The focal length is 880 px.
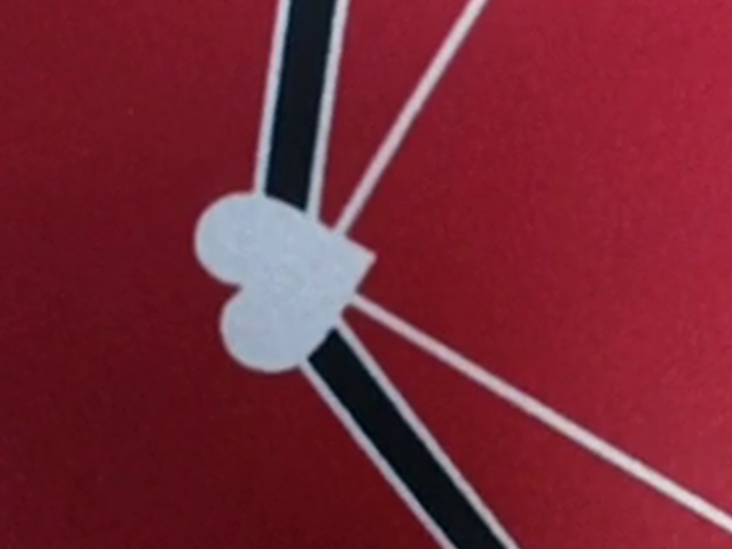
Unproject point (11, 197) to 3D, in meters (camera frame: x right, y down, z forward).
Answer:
(-0.034, -0.008, 0.079)

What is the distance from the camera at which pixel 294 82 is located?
0.076 meters

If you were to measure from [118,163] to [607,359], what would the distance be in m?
0.049

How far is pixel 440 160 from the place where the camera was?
7.7 centimetres

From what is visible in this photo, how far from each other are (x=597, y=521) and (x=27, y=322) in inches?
2.33

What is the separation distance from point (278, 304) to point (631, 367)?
33 mm

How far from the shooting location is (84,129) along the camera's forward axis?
78 mm

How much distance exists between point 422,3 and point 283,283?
0.028 m

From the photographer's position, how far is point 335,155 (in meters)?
0.077

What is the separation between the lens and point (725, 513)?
8.2 centimetres

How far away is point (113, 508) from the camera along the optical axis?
8.5 cm

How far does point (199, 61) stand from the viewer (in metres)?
0.076

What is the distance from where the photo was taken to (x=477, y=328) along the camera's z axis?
80 millimetres

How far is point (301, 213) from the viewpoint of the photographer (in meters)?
0.079

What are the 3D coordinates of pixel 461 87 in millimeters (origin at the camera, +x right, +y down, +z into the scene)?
(8, -16, 76)

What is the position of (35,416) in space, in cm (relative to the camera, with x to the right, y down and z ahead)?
(-3.3, 1.4, 8.3)

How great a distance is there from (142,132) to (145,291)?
1.5 centimetres
